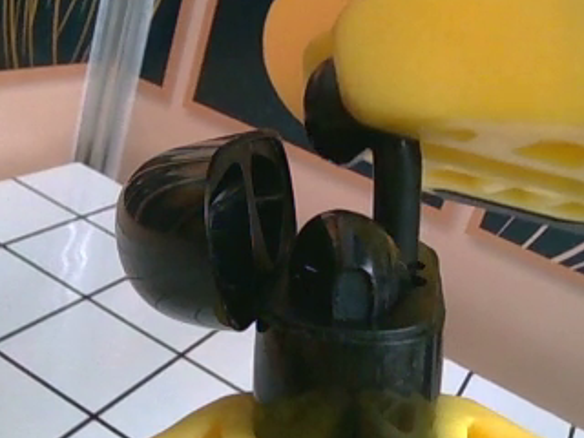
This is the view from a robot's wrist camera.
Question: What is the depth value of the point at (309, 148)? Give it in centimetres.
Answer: Depth: 77.3cm.

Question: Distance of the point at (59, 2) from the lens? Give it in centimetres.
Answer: Close to 74.5cm.

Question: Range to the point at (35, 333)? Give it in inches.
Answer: Depth: 21.9in.

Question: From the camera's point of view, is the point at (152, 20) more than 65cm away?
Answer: Yes

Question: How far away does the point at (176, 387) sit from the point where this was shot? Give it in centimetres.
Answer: Roughly 54.8cm from the viewpoint.

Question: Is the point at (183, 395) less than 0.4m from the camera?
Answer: No

